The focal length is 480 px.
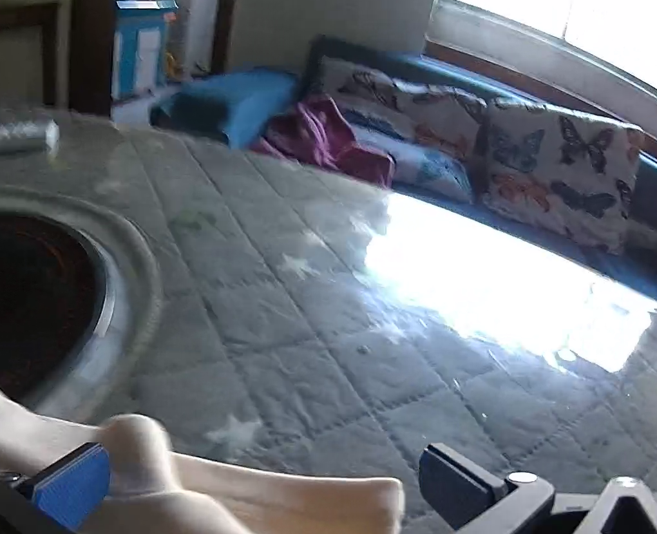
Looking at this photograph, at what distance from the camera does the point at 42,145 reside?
1.355 ft

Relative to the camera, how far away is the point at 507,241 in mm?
451

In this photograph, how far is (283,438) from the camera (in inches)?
7.66

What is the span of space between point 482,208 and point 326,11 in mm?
984

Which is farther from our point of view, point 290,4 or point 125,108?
point 125,108

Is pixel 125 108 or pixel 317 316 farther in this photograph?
pixel 125 108

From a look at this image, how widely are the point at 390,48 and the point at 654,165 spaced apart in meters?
1.150

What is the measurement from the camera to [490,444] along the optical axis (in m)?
0.219

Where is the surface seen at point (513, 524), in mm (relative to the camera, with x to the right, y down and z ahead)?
(35, 44, 72)

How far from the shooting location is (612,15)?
2.028 metres

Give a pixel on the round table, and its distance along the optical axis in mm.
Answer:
(393,324), 284 mm

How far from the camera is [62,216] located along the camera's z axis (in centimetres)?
31.1

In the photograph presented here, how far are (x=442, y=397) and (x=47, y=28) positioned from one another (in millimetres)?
2570

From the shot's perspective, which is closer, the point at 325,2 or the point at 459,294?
the point at 459,294

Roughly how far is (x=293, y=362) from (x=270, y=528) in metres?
0.098

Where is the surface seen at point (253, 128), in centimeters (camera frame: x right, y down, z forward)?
(-20.6, -40.4, 133.4)

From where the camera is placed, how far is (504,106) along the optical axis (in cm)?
158.1

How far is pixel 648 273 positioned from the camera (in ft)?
5.048
